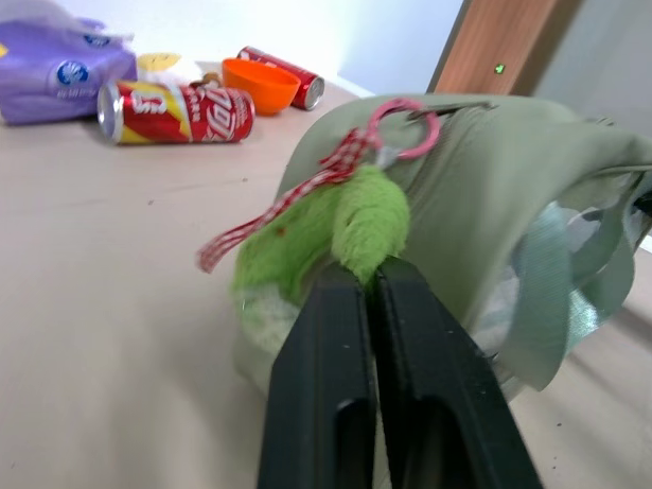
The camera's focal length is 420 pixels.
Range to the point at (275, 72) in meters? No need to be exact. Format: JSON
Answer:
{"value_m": 0.61}
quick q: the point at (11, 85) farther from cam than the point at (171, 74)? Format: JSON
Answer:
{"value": false}
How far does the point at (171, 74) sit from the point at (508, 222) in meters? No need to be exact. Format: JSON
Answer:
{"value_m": 0.40}
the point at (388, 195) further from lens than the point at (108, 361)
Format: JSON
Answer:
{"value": false}
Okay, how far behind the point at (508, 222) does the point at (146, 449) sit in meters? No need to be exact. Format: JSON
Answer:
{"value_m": 0.05}
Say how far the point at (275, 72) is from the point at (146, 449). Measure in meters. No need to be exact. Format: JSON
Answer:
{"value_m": 0.55}
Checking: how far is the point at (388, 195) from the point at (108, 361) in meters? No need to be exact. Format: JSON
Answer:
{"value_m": 0.16}
